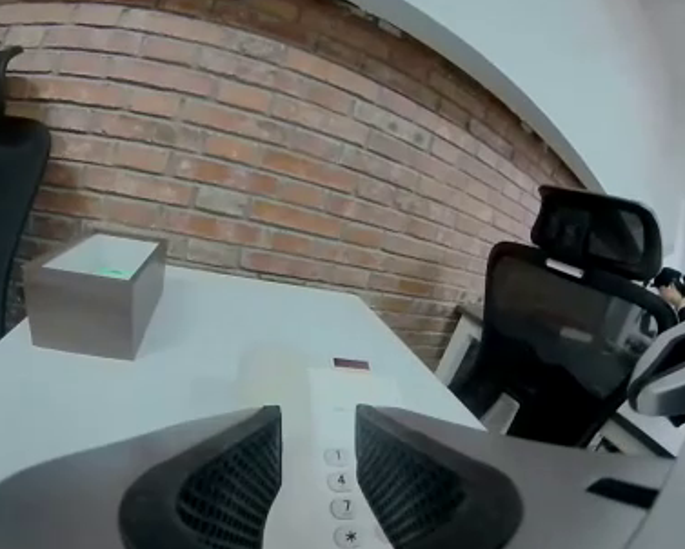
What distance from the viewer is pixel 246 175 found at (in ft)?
1.83

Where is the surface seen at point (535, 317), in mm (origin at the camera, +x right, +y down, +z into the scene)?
(497, 110, 637)

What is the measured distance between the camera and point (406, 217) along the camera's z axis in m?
0.76

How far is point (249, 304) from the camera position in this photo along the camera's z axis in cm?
48.7

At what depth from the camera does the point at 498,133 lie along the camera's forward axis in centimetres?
79.7

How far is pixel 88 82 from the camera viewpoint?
35.5cm

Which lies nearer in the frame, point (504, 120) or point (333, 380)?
point (333, 380)

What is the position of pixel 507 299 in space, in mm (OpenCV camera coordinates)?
(465, 69, 719)

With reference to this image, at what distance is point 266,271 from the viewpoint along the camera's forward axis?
651mm

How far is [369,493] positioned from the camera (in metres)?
0.10

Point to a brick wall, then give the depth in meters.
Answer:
(240, 149), 0.536 meters

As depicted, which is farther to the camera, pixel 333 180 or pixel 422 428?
pixel 333 180

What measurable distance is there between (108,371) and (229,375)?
0.453ft

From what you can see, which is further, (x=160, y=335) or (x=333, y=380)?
(x=160, y=335)

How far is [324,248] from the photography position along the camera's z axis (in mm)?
691

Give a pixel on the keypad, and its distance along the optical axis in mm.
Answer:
[342, 480], 166 mm

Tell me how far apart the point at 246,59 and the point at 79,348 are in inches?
24.00

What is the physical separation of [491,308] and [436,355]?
1.090 feet

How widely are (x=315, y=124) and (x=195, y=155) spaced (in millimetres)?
276
